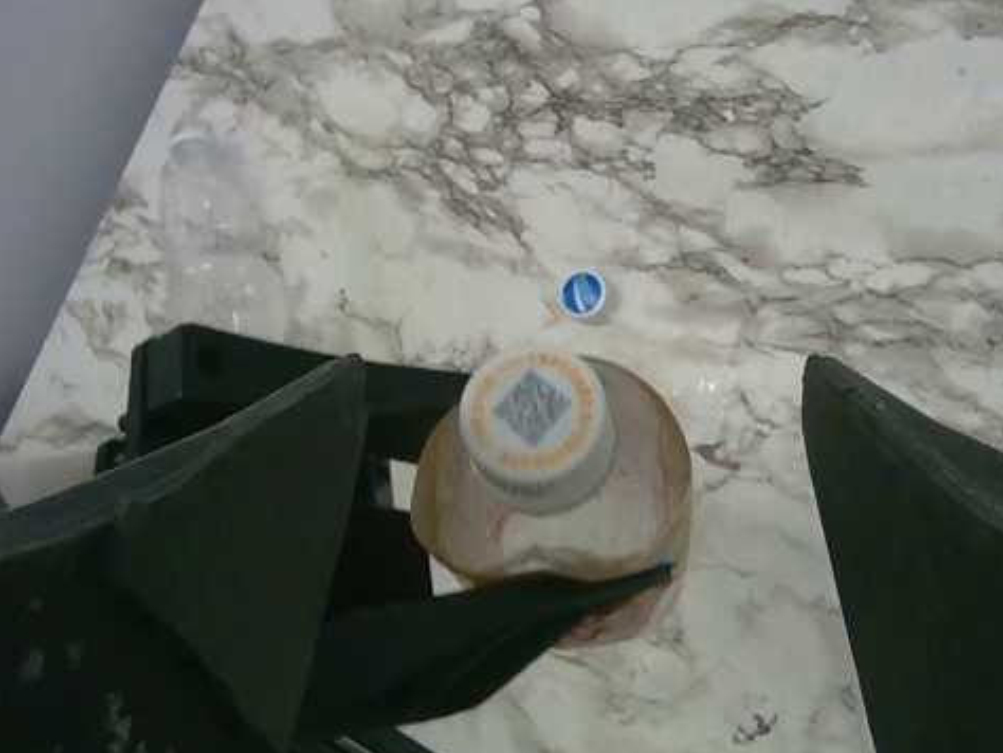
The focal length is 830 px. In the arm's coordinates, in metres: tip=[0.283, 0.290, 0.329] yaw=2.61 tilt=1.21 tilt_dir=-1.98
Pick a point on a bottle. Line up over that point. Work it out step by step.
Bottle: at (555, 472)
Spot straight below the gripper: (608, 395)
Offset right in the image ≈ -0.010 m
Offset up in the image ≈ -0.015 m
Image right, in the arm's axes = (cos(yaw), sin(yaw)) = (cos(2.61), sin(2.61)) = (-0.862, 0.507)
Image up, in the arm's axes = (-sin(yaw), cos(yaw)) = (-0.507, -0.862)
Move = offset right × image right + offset up × image up = -0.010 × (-0.862, 0.507) + (-0.015) × (-0.507, -0.862) = (0.016, 0.008) m
New position = tip + move = (0.283, 0.290) + (0.016, 0.008) = (0.299, 0.298) m
Length of the move = √(0.016² + 0.008²) = 0.018 m
Lined up before the move (within 0.02 m)? 0.018 < 0.02, so yes
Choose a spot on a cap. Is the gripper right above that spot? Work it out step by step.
Cap: at (585, 297)
Spot straight below the gripper: (608, 395)
Offset right in the image ≈ -0.111 m
Offset up in the image ≈ 0.111 m
Image right, in the arm's axes = (cos(yaw), sin(yaw)) = (cos(2.61), sin(2.61)) = (-0.862, 0.507)
Image up, in the arm's axes = (-sin(yaw), cos(yaw)) = (-0.507, -0.862)
Move = offset right × image right + offset up × image up = -0.111 × (-0.862, 0.507) + 0.111 × (-0.507, -0.862) = (0.039, -0.152) m
New position = tip + move = (0.283, 0.290) + (0.039, -0.152) = (0.322, 0.138) m
Length of the move = √(0.039² + (-0.152)²) = 0.157 m
Lined up (within 0.02 m)? 0.157 ≥ 0.02, so no
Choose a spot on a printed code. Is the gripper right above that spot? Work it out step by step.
Printed code: at (532, 405)
Spot straight below the gripper: (608, 395)
Offset right in the image ≈ -0.014 m
Offset up in the image ≈ -0.002 m
Image right, in the arm's axes = (cos(yaw), sin(yaw)) = (cos(2.61), sin(2.61)) = (-0.862, 0.507)
Image up, in the arm's axes = (-sin(yaw), cos(yaw)) = (-0.507, -0.862)
Move = offset right × image right + offset up × image up = -0.014 × (-0.862, 0.507) + (-0.002) × (-0.507, -0.862) = (0.013, -0.005) m
New position = tip + move = (0.283, 0.290) + (0.013, -0.005) = (0.296, 0.285) m
Length of the move = √(0.013² + (-0.005)²) = 0.014 m
Lined up (within 0.02 m)? 0.014 < 0.02, so yes
